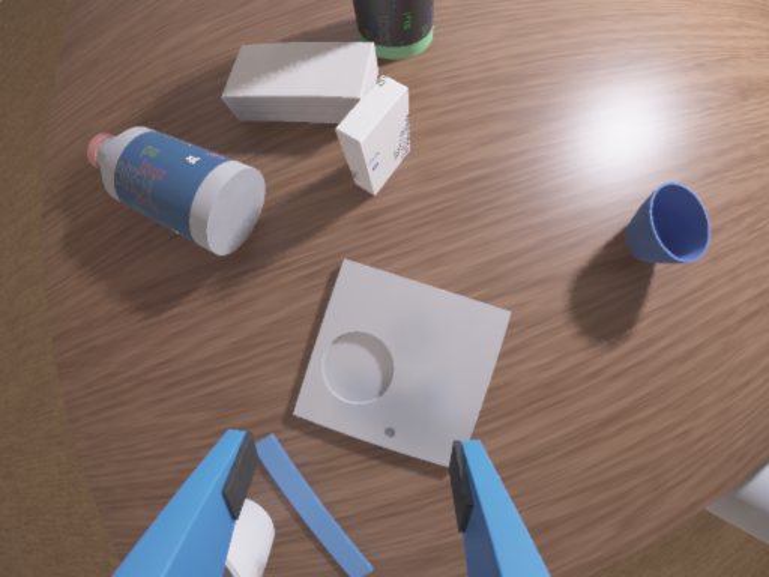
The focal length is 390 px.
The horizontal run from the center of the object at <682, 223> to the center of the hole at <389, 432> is 22.9 centimeters.
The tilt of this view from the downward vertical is 8°.
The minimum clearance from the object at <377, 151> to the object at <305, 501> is 17.9 centimeters.
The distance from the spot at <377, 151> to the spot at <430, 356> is 12.8 centimeters.
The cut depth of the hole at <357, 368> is 0.7 centimeters.
